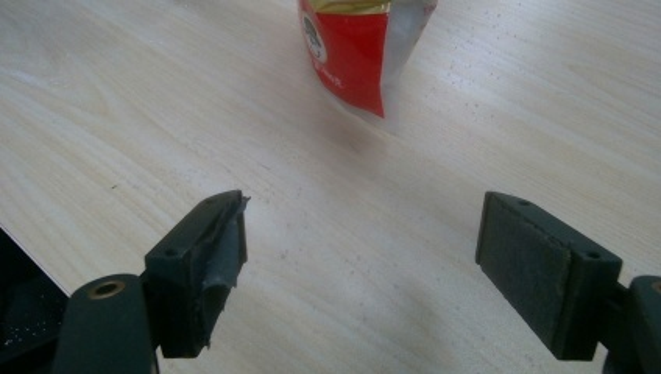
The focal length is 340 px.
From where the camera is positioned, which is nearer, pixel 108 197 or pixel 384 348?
pixel 384 348

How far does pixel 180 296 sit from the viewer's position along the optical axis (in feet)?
0.212

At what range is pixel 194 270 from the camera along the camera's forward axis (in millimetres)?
66

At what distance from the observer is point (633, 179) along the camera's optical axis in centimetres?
16.3

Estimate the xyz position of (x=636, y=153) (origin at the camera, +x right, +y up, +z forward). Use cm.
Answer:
(15.7, 1.7, 17.2)

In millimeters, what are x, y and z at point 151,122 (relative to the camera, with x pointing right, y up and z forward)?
(-89, 32, 168)

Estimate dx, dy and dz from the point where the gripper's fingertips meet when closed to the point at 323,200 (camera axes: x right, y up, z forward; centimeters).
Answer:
(-1.2, 0.1, 3.7)

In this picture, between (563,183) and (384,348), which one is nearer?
(384,348)

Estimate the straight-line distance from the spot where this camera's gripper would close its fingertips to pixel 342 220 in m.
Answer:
0.034

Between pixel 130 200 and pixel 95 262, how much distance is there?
28 mm

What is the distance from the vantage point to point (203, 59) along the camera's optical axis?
7.61 inches

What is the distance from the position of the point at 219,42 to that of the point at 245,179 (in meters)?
0.100

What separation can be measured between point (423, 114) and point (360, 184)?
5.6 centimetres

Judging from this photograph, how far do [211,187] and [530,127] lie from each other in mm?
164

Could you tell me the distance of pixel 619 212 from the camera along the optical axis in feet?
0.504

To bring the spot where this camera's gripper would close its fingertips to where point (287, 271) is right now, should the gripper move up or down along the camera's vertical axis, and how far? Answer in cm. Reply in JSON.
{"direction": "down", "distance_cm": 2.7}

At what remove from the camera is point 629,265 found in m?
0.140

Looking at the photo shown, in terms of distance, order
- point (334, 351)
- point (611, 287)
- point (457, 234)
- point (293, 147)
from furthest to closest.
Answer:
point (293, 147) > point (457, 234) > point (334, 351) > point (611, 287)

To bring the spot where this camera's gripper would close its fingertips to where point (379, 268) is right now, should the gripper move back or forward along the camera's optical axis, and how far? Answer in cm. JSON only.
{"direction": "forward", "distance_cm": 2.3}

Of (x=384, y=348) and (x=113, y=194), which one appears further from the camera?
(x=113, y=194)

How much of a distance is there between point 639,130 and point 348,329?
0.189m

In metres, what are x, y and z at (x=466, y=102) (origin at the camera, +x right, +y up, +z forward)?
(0.075, 0.046, 0.185)

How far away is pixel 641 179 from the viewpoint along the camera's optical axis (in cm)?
16.4

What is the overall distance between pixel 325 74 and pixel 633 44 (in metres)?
0.210

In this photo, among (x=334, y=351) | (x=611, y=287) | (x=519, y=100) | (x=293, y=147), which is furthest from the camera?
(x=519, y=100)

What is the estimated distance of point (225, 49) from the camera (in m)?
0.199

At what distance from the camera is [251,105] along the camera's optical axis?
0.580 ft
